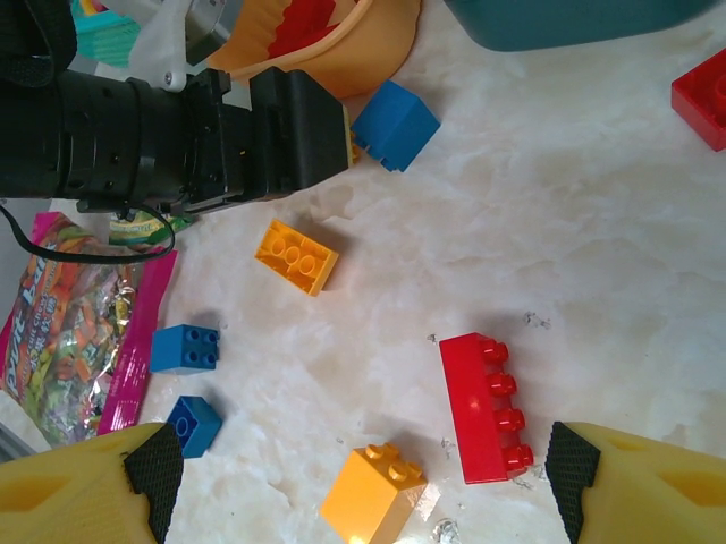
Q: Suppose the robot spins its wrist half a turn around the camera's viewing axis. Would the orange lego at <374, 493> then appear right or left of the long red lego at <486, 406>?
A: Right.
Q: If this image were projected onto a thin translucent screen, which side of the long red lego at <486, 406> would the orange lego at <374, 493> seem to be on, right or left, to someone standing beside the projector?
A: Left.
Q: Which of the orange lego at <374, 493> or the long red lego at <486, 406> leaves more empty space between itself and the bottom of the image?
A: The long red lego.
